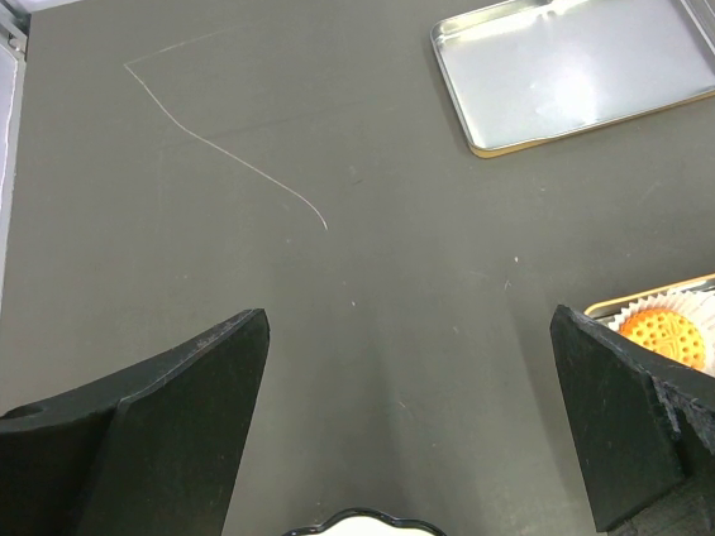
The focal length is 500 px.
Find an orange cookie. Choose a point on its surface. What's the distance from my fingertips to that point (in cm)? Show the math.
Where the fingertips would meet: pixel (406, 321), depth ≈ 14.9 cm
Orange cookie: pixel (663, 331), depth ≈ 25.7 cm
Forward = object depth - fingertip depth = 25.7 - 14.9 = 10.8 cm
Right of the fingertips ≈ 13.5 cm
Down from the fingertips ≈ 2.0 cm
Total distance = sqrt(forward^2 + right^2 + down^2) = sqrt(10.8^2 + 13.5^2 + 2.0^2) = 17.4 cm
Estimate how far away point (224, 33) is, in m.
0.410
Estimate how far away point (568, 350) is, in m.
0.133
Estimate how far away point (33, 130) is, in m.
0.400
